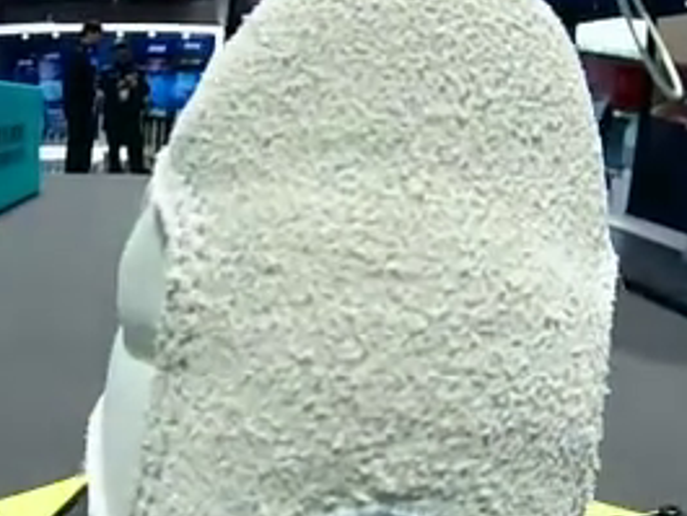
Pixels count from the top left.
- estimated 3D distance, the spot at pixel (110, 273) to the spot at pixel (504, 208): 14 inches
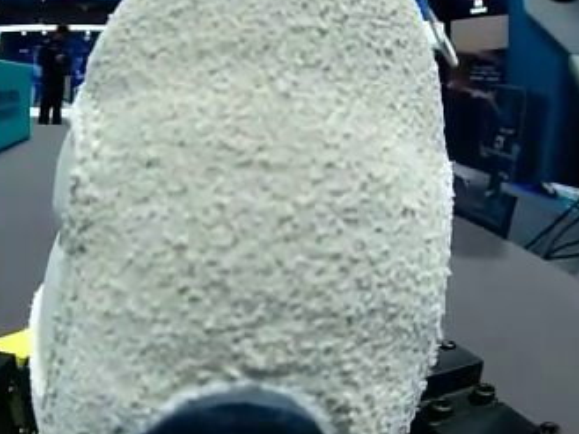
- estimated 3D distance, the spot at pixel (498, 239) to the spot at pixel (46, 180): 20 inches
